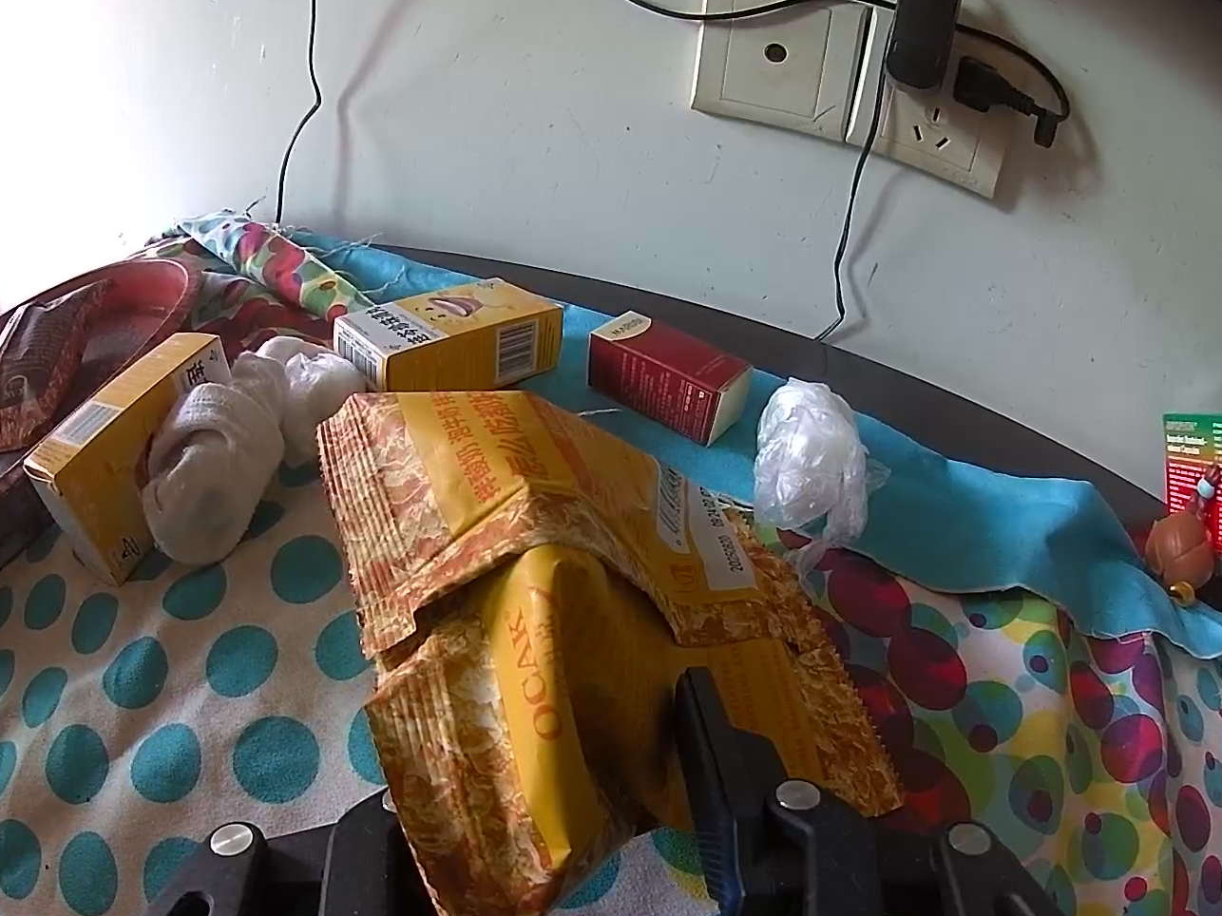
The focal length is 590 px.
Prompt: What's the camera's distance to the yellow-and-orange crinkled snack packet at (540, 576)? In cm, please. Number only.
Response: 8.2

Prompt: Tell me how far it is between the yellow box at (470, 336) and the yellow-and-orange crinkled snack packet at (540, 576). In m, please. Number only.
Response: 0.159

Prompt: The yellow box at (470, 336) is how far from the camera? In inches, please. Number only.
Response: 8.3

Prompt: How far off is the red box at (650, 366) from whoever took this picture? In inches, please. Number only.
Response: 8.6

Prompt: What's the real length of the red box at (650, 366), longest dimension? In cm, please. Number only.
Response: 6.8

